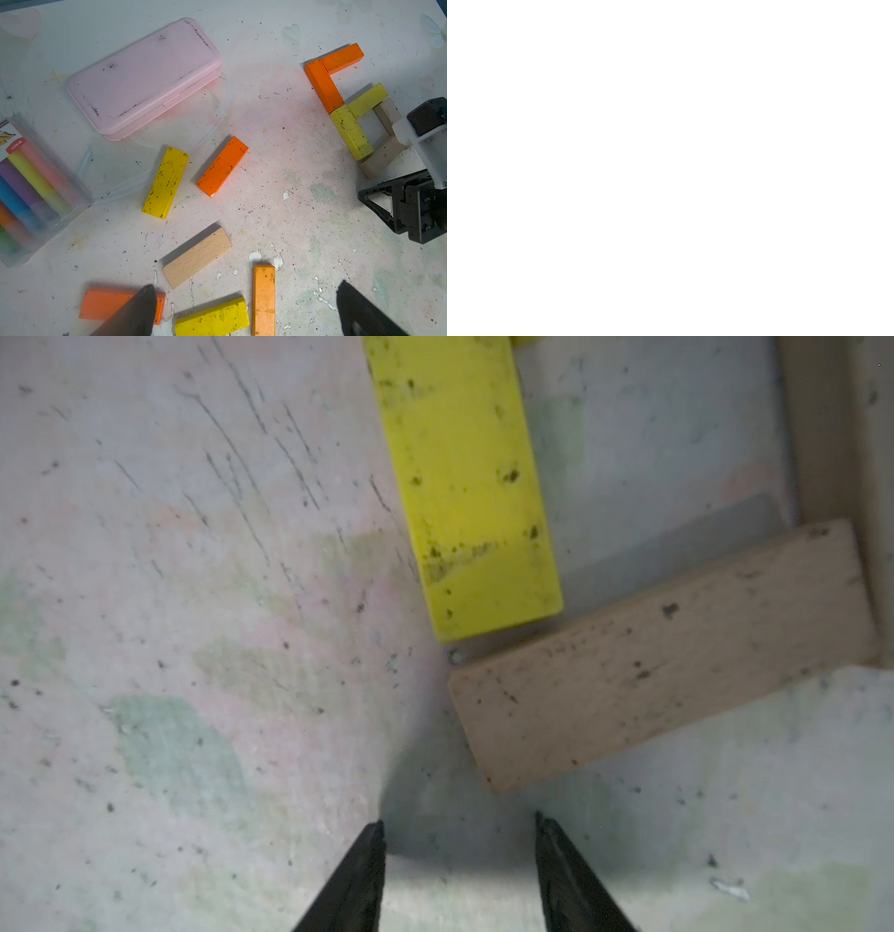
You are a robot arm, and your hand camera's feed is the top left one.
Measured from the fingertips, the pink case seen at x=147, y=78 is 27.3 cm away.
